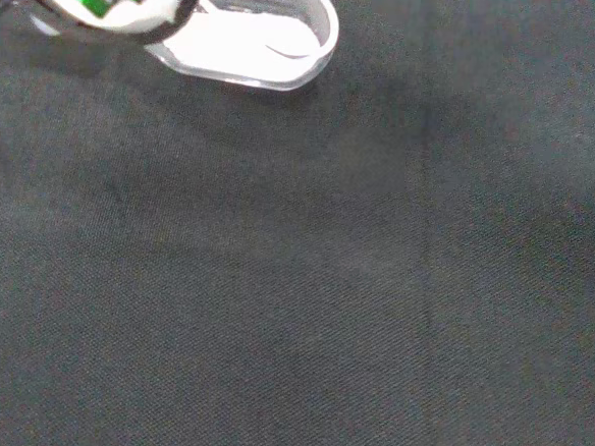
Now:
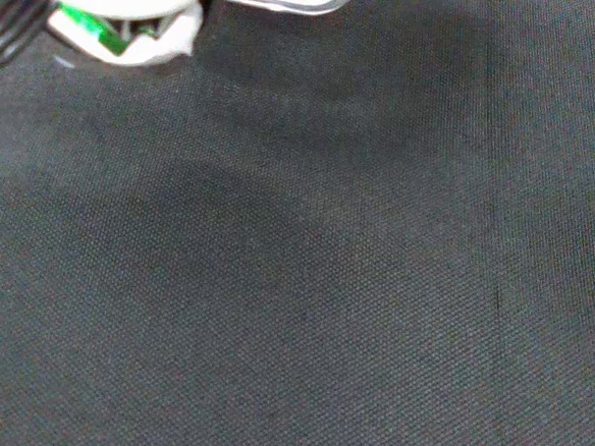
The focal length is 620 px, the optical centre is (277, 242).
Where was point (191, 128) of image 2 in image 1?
[189, 188]
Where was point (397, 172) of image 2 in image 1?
[353, 220]
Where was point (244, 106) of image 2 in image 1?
[230, 167]
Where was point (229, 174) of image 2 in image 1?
[220, 225]
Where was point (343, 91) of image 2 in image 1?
[310, 152]
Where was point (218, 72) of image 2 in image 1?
[209, 139]
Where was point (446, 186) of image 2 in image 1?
[391, 230]
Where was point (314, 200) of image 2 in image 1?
[287, 244]
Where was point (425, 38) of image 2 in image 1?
[376, 104]
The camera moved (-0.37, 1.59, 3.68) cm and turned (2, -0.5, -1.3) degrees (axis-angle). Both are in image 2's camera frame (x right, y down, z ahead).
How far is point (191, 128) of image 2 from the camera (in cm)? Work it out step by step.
In image 1: (189, 188)
Lens distortion: small
With the camera's turn undone = (189, 188) rotated by (-2, 0.5, 1.3) degrees = (196, 208)
Disparity in y = 208 - 128 = 80 px
Pixels from centre = 208 - 242 = -34 px
Depth = (focal length * move down - pixels from centre * move ahead) / disparity = (620 * 1.59 - (-34) * 3.68) / 80 = (985.8 - (-125.12)) / 80 = 1110.92 / 80 = 13.9 cm
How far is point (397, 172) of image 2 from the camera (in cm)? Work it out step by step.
In image 1: (353, 220)
Lens distortion: small
With the camera's turn undone = (353, 220) rotated by (-2, 0.5, 1.3) degrees = (359, 243)
Disparity in y = 243 - 172 = 71 px
Pixels from centre = 243 - 242 = 1 px
Depth = (focal length * move down - pixels from centre * move ahead) / disparity = (620 * 1.59 - 1 * 3.68) / 71 = (985.8 - 3.68) / 71 = 982.12 / 71 = 13.8 cm
